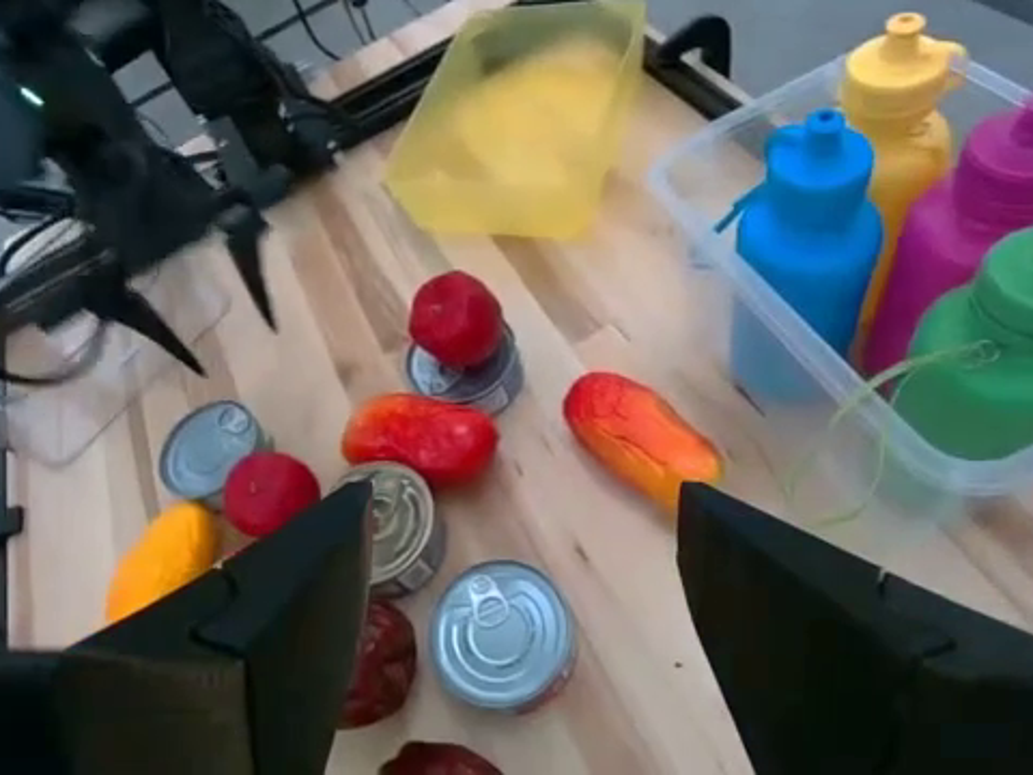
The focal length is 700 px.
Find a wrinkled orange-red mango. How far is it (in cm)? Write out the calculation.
Pixel: (627, 427)
Opposite edges: (611, 471), (667, 406)
Span in pixels = √((667 - 611)² + (471 - 406)²) = 86 px
True span ≈ 5.4 cm
Depth = focal length × true span / span in pixels = 700 × 5.4 / 86 = 44.0 cm
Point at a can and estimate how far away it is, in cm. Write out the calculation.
Pixel: (504, 631)
Opposite edges: (503, 560), (503, 709)
Span in pixels = 709 - 560 = 149 px
True span ≈ 8.4 cm
Depth = focal length × true span / span in pixels = 700 × 8.4 / 149 = 39.5 cm
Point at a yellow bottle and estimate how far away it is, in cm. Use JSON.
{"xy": [900, 78], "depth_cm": 35.1}
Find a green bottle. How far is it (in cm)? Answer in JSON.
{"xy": [986, 399], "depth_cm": 30.4}
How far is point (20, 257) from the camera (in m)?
0.808
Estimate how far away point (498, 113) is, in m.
0.731
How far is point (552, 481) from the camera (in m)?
0.488
